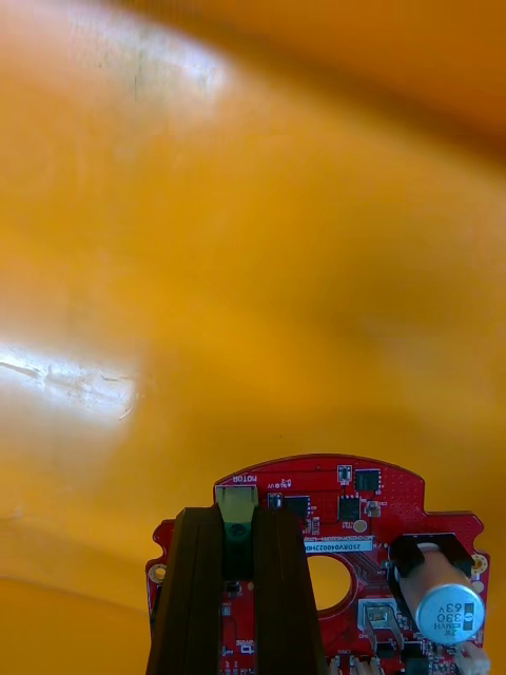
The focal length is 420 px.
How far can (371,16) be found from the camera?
10.9 centimetres

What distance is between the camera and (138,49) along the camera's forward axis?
0.377 feet

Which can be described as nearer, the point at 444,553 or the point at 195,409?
the point at 444,553

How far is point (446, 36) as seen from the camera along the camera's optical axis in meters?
0.11

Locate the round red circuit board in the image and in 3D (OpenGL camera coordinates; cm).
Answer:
(352, 507), at (3.1, -5.1, -11.6)

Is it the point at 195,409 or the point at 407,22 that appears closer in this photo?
the point at 407,22

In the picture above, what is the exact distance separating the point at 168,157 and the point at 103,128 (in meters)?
0.02

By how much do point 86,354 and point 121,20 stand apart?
108 millimetres

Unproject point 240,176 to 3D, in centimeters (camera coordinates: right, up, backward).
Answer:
(-0.1, 4.6, -12.8)

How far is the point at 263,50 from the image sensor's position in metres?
0.11

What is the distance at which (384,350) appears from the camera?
150 millimetres

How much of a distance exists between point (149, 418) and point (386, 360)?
0.313 feet

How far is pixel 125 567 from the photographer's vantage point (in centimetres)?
20.8

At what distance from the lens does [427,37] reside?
0.11 m

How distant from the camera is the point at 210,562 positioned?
86 mm

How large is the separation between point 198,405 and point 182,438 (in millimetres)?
18

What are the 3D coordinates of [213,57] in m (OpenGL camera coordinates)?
(-0.008, 0.076, -0.115)

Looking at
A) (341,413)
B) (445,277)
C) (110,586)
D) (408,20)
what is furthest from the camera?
(110,586)
